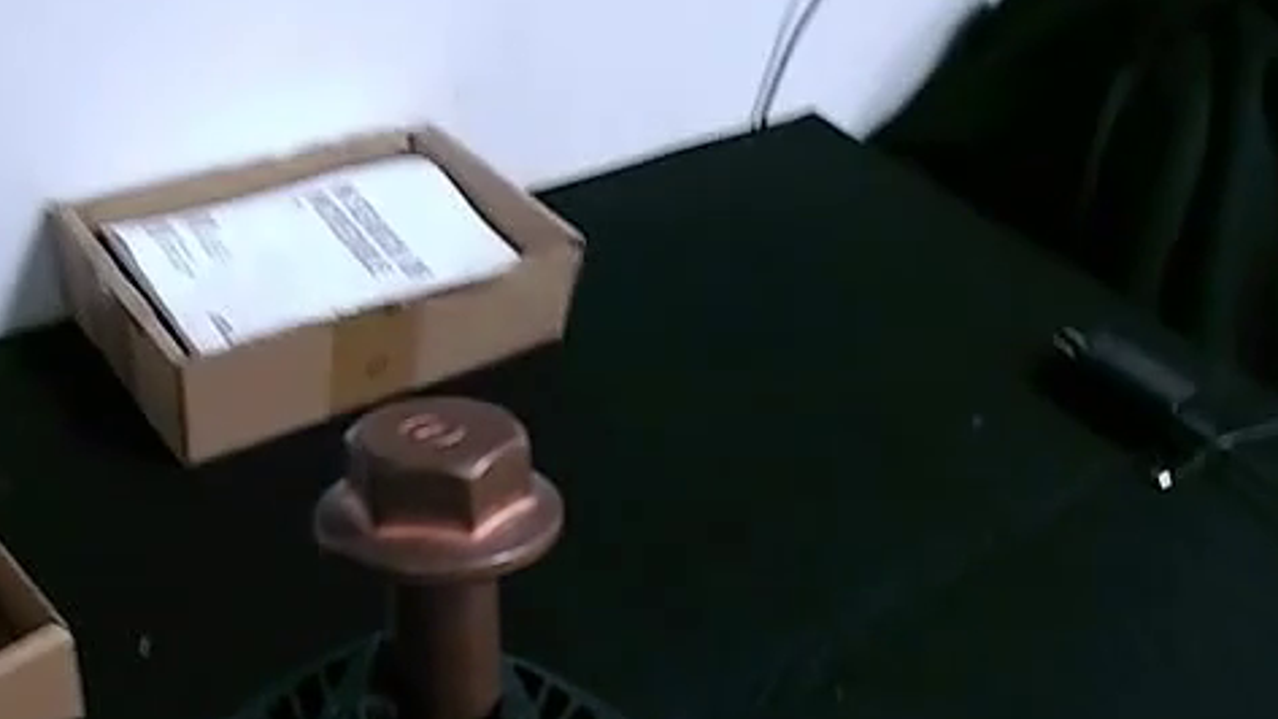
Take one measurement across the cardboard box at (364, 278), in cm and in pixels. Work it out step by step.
Real size: about 19.0 cm
Edge pixels: (96, 341), (573, 231)
Apparent size = sqrt((573 - 96)^2 + (341 - 231)^2) = 490 px
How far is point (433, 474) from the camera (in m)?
0.11
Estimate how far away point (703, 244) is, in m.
0.60
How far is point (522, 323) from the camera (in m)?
0.50
